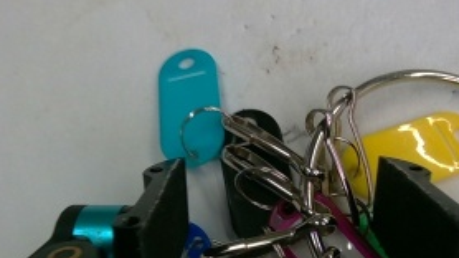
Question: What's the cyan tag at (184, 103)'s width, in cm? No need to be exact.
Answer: ~2 cm

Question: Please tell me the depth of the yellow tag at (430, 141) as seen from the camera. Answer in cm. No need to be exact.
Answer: ~12 cm

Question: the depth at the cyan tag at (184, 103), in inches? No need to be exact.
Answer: ~5 in

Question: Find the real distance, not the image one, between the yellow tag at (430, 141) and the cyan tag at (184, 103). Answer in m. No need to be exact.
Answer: ~0.08 m

